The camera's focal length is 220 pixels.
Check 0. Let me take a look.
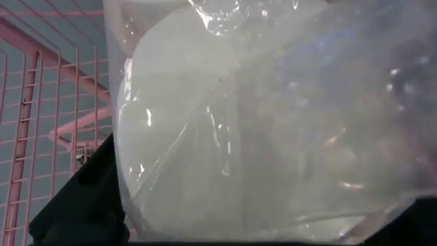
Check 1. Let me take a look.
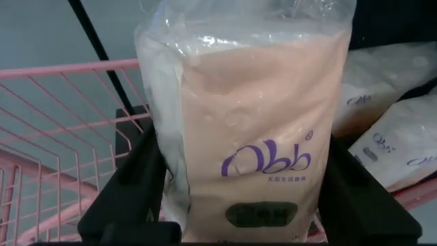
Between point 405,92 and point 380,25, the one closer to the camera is point 405,92.
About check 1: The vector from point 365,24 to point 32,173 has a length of 64 cm.
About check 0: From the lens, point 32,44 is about 31 cm away.
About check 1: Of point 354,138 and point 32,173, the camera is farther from point 354,138.
